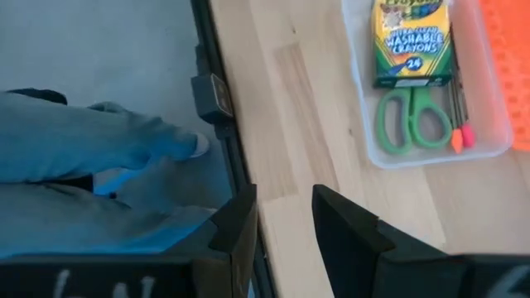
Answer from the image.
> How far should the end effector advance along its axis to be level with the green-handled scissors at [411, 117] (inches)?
about 7.6 in
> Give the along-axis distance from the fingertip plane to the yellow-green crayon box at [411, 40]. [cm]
about 20.4 cm
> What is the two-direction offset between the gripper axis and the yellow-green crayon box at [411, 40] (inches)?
right 5.6 in and up 2.6 in
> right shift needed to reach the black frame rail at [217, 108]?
no
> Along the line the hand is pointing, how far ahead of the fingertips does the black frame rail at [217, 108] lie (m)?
about 0.185 m
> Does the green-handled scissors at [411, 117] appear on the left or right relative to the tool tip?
right
